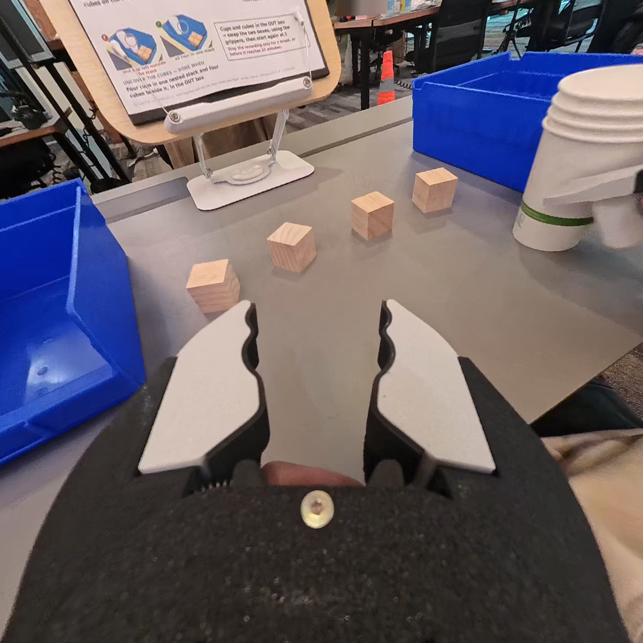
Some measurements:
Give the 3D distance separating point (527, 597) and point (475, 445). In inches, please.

1 inch

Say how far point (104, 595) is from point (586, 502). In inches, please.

11 inches

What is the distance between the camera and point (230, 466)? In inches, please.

3 inches

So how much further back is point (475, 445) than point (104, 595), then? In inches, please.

1 inch

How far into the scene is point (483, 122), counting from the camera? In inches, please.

14 inches

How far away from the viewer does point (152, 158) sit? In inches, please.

126 inches

